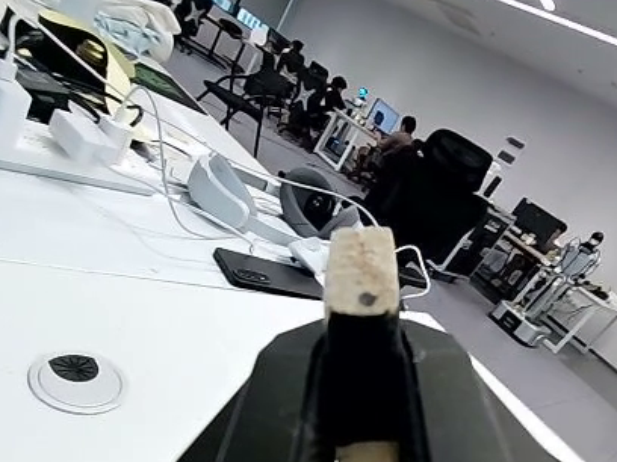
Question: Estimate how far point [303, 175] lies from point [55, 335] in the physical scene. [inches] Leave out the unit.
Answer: 22.9

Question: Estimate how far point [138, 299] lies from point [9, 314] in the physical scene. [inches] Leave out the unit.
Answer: 4.0

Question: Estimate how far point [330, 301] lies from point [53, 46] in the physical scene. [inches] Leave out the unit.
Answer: 39.2

